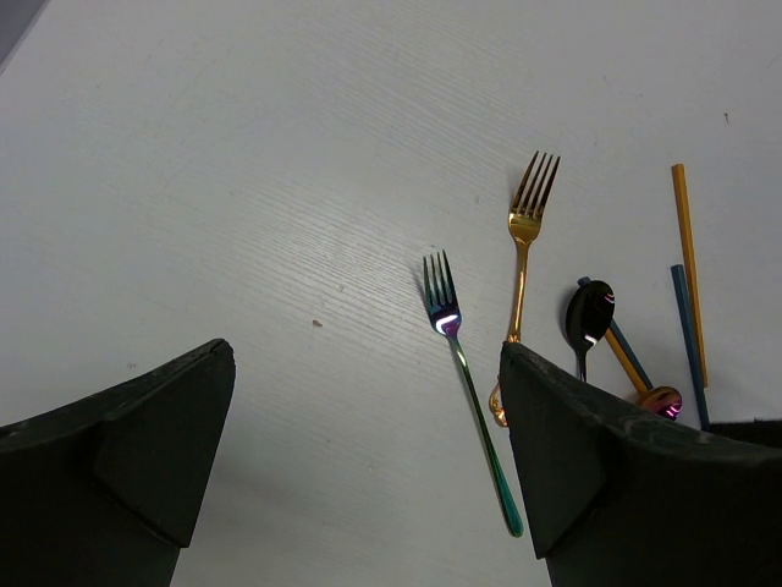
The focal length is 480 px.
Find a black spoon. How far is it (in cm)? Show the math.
Position in the image: (590, 308)
Edge pixels: (566, 319), (603, 335)
Apparent size = sqrt((603 - 566)^2 + (335 - 319)^2) = 40 px
Actual size ≈ 2.9 cm
Distance = focal length * actual size / apparent size = 480 * 2.9 / 40 = 34.8 cm
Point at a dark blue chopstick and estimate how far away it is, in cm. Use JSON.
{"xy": [679, 281], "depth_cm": 38.9}
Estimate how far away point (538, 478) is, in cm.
11.2
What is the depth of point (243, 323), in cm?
31.9
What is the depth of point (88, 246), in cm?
30.3
